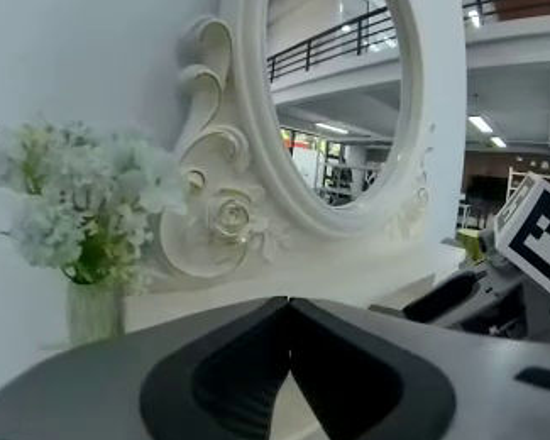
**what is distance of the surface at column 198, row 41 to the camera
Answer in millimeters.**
241 mm or so.

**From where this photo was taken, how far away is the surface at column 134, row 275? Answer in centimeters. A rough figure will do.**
19 cm or so.

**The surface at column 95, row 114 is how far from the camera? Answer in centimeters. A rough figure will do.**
The surface at column 95, row 114 sits about 24 cm away.

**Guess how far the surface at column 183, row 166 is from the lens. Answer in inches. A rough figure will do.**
Maybe 11 in.

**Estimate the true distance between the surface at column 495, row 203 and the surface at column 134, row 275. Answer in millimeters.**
I get 7052 mm.

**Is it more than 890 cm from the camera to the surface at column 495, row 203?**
nope

